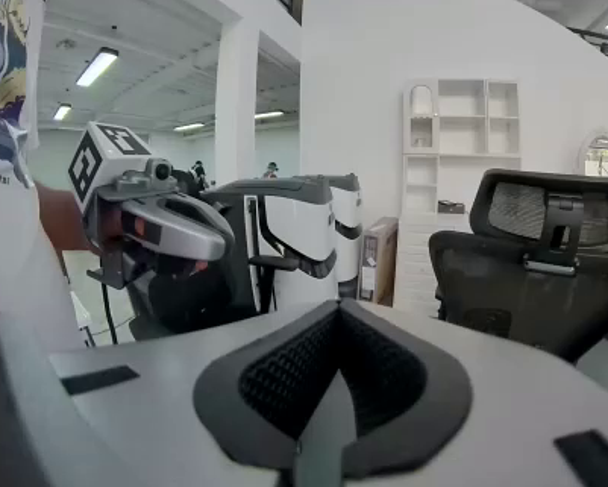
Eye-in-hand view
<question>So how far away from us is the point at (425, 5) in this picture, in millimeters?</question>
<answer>1186 mm</answer>
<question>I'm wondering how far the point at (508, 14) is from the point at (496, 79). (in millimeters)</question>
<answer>761 mm</answer>
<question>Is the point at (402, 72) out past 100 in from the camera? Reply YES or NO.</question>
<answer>NO</answer>
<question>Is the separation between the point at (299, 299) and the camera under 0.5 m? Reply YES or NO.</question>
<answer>NO</answer>
